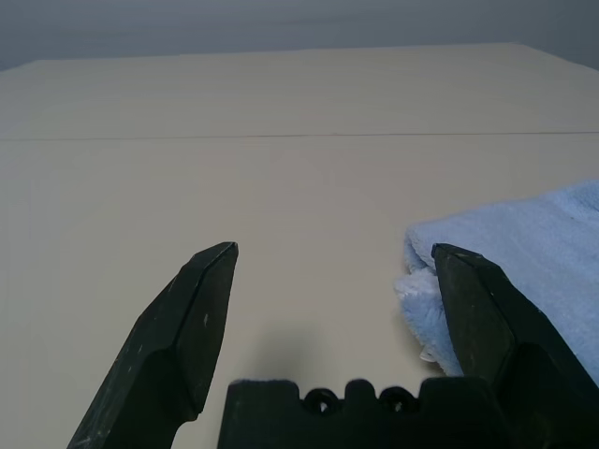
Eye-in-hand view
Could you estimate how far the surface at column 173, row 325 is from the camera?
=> The surface at column 173, row 325 is at a depth of 3.2in.
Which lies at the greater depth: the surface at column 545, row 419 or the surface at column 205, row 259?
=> Comparing how far the surface at column 545, row 419 and the surface at column 205, row 259 are from the camera, the farther is the surface at column 205, row 259.
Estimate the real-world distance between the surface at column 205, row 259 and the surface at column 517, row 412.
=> The Euclidean distance from the surface at column 205, row 259 to the surface at column 517, row 412 measures 3.3in.
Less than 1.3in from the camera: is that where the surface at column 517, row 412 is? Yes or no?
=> No
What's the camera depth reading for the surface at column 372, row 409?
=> The z-distance from the camera to the surface at column 372, row 409 is 2.3in.
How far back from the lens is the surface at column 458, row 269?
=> The depth at the surface at column 458, row 269 is 4.1in.
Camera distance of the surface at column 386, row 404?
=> Along the camera's viewing axis, the surface at column 386, row 404 is 2.4in out.
